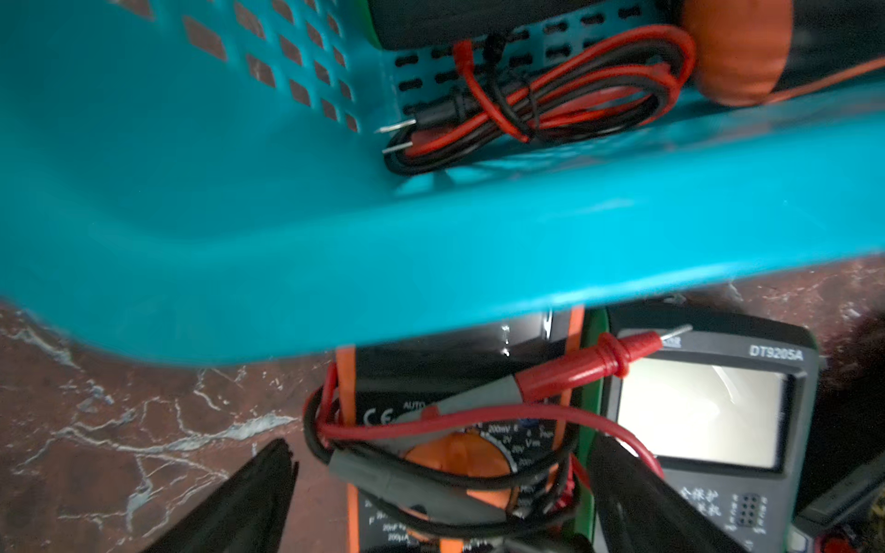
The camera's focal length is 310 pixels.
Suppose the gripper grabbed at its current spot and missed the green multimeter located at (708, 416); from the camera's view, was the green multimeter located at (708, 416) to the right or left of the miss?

Right

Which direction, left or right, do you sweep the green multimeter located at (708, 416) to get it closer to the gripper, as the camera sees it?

Left

